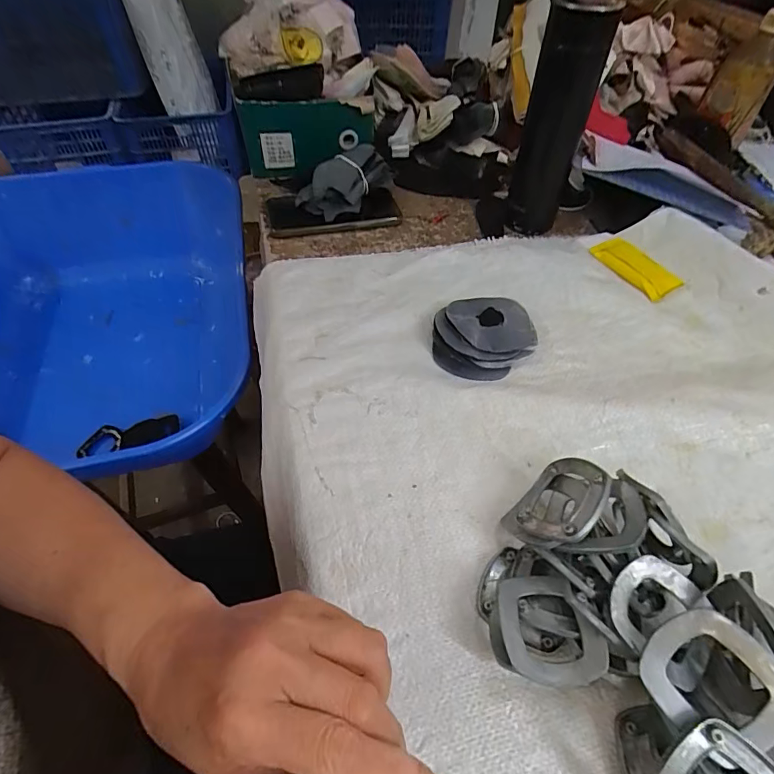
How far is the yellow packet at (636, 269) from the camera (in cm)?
52.5
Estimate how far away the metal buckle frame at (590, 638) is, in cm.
26.6
